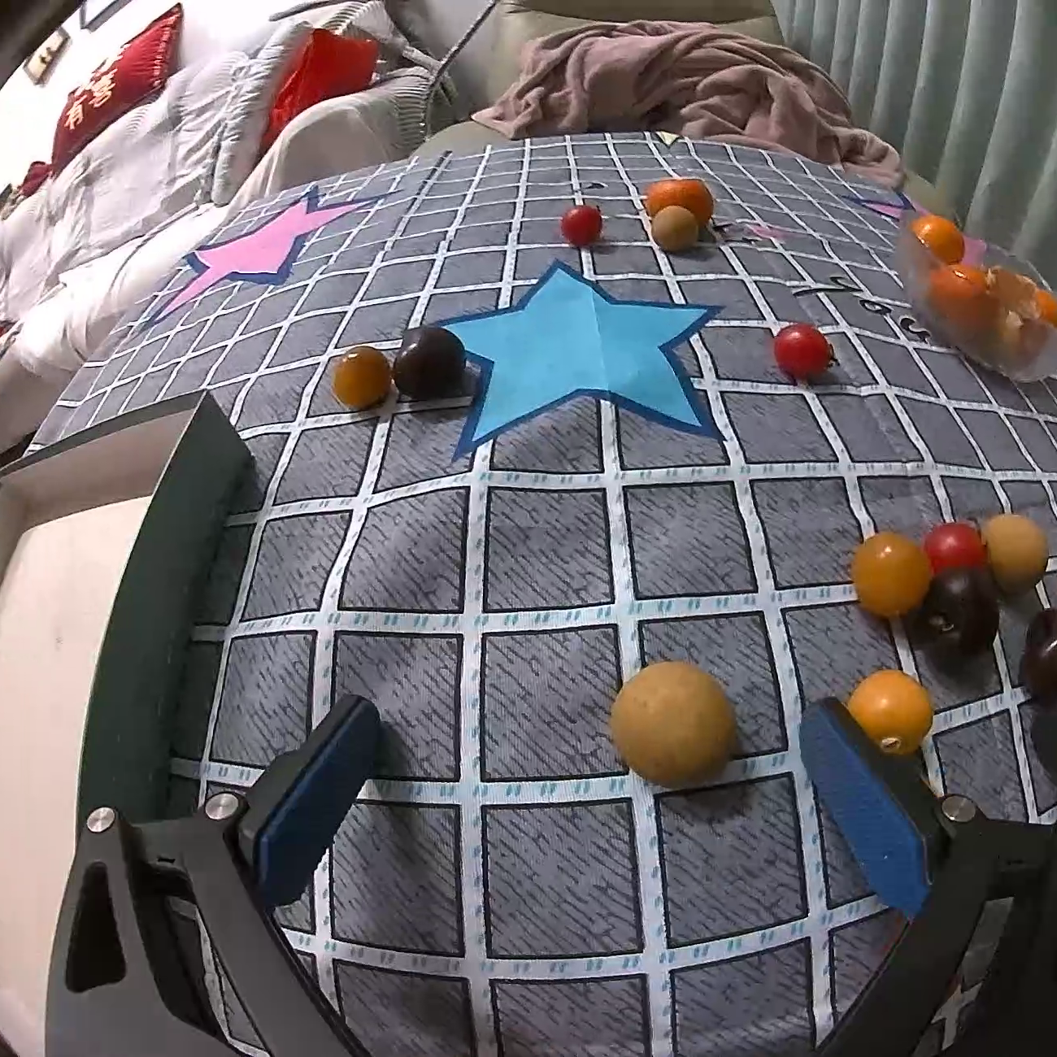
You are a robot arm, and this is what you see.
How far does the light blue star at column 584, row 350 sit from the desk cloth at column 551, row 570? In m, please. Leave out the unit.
0.096
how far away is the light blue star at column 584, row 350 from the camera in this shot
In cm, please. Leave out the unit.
18.1
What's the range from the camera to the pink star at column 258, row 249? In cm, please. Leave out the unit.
27.9
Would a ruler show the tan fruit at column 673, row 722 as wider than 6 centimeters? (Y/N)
N
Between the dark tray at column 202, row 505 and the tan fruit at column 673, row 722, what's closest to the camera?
tan fruit
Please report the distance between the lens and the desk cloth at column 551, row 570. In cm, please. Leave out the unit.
13.3
